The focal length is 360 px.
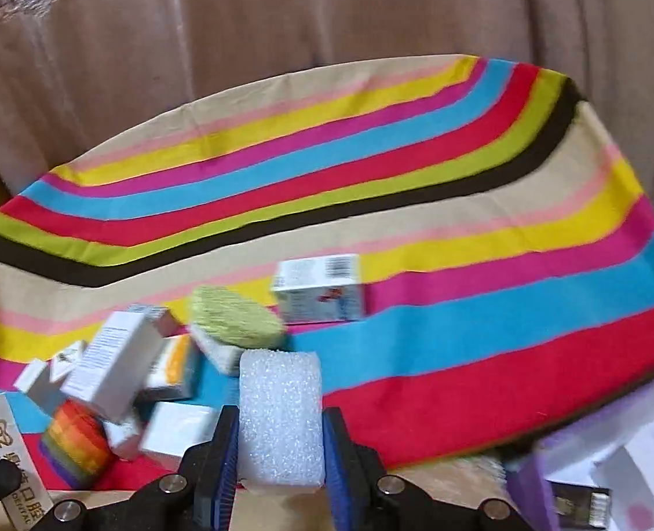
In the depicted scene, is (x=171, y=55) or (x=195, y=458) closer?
(x=195, y=458)

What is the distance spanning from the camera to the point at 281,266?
0.979 feet

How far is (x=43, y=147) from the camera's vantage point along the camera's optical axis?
520mm

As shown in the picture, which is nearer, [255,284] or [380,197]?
[255,284]

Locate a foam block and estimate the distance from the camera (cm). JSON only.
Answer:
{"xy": [281, 421], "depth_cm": 10.6}

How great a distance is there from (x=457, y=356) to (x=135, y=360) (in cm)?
24.0

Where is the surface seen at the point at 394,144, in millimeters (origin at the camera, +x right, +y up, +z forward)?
(110, 193, 540)

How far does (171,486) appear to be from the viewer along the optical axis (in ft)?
0.216

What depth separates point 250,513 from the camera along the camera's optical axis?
171mm

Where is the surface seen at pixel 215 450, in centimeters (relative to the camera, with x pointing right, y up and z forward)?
(-2.9, -4.9, 8.4)

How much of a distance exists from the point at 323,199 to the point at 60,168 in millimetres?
513

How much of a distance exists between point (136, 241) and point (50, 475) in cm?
37.4

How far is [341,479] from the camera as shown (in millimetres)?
78

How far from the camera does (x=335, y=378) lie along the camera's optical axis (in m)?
0.246

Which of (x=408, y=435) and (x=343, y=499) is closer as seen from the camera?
(x=343, y=499)

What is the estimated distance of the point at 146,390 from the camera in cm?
23.9

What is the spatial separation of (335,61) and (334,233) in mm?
395

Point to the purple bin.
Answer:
(645,502)

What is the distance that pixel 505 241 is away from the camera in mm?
344
